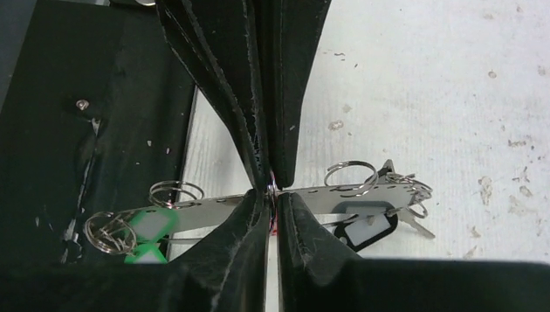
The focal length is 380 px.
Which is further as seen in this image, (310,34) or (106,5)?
(106,5)

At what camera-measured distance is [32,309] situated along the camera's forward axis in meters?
0.03

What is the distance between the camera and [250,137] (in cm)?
13.2

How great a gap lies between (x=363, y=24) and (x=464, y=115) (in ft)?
0.37

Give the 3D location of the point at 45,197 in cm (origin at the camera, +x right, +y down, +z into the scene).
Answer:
(-15.7, 2.8, 26.0)

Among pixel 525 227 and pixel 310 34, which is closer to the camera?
pixel 310 34

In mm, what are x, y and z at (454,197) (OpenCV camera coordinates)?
(134, 31, 281)

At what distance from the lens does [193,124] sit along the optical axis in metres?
0.28

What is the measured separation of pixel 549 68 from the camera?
0.32m

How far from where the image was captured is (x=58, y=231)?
9.99 inches

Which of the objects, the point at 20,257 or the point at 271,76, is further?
the point at 20,257

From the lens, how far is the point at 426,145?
291 millimetres

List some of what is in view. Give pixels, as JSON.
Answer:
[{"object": "keyring", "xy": [354, 176]}, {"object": "red key", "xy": [274, 225]}, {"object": "black-framed tag", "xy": [361, 229]}]

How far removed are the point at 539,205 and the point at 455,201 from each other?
0.222 feet

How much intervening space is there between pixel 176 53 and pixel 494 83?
10.81 inches

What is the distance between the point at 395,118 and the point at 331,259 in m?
0.24

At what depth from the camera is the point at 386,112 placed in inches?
11.72

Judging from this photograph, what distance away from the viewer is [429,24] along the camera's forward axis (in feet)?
1.07
